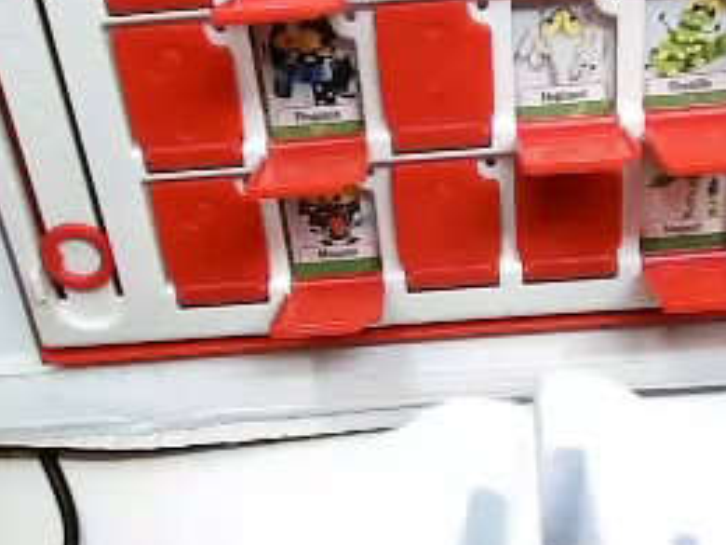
Query: ok so the point at (196, 524) and the point at (400, 85), which one is further away from the camera in this shot
Result: point at (196, 524)
Query: I'm checking: the point at (87, 294) further than 5 inches from the camera?
Result: Yep.
Query: Does the point at (506, 143) fall at a range of less than 4.1 inches from the camera?
Result: Nope.
Query: Say the depth of the point at (347, 51). Use inches.
Result: 9.6
Query: Tell me the distance from the viewpoint to the point at (283, 208). Use inches.
Result: 10.3
Query: How far away from the viewer does the point at (294, 482) sit? Use inches.
Result: 11.0
